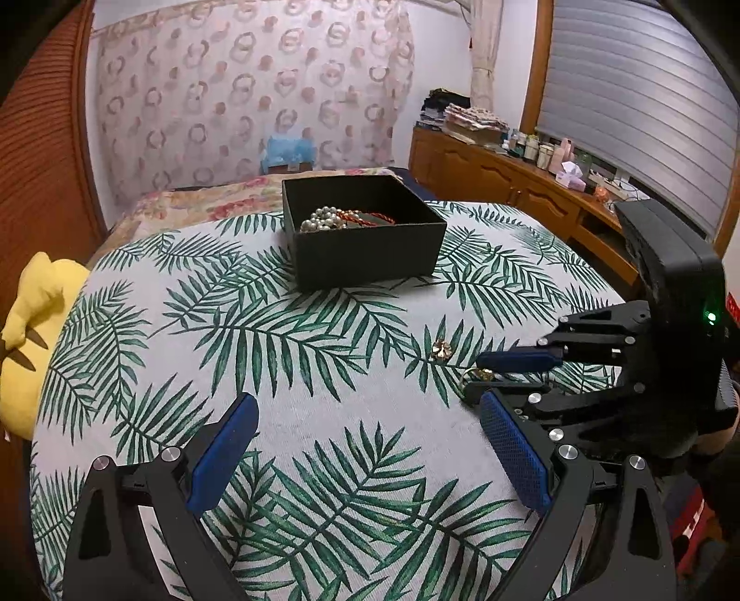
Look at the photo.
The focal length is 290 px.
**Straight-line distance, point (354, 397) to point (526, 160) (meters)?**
1.893 m

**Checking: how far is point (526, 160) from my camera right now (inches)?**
55.4 in

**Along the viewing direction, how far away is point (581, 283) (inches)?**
12.0 in

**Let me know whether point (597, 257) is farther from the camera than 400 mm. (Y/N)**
Y

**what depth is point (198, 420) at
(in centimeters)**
14.3 cm

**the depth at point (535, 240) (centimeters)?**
36.9 cm

